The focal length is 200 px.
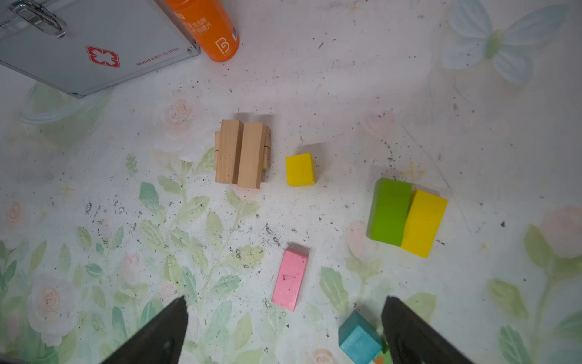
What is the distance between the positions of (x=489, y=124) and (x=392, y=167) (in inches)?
4.09

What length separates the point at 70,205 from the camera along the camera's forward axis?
1.138 ft

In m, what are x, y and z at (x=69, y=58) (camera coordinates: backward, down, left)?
(-0.282, -0.174, 0.298)

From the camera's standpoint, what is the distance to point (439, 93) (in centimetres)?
22.9

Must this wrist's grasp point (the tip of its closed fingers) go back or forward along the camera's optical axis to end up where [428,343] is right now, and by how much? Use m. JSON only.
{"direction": "back", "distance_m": 0.028}

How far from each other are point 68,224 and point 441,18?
0.606 m

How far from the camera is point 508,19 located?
0.721 feet

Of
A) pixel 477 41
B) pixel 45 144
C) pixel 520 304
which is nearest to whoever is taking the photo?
pixel 520 304

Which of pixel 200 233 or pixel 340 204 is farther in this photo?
pixel 200 233

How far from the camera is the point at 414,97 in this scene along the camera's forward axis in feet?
0.771

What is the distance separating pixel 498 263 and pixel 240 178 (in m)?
0.285

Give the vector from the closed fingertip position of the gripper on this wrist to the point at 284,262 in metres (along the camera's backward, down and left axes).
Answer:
(-0.146, 0.027, 0.000)

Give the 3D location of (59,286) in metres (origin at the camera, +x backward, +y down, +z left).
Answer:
(-0.339, 0.146, 0.378)

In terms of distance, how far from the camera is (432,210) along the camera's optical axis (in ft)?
0.683

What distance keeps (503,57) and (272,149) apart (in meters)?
0.268

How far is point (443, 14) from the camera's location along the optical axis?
0.770 ft

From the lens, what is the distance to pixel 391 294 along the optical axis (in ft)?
0.739

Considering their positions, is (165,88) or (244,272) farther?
(165,88)

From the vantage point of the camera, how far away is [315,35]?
0.268 m

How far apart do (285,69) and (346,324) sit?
302 millimetres

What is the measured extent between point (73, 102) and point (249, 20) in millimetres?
344

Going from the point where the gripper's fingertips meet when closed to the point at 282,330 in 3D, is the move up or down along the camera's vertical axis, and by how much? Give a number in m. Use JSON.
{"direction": "down", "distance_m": 0.108}

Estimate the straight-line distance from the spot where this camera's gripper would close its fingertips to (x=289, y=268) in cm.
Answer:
14.8

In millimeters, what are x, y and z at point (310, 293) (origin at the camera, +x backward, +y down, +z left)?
(-245, 114, -30)

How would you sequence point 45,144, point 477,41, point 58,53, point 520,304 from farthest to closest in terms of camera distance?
point 45,144
point 58,53
point 477,41
point 520,304

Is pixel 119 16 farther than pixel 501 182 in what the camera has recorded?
Yes

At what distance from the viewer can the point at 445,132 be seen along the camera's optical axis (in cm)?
22.5
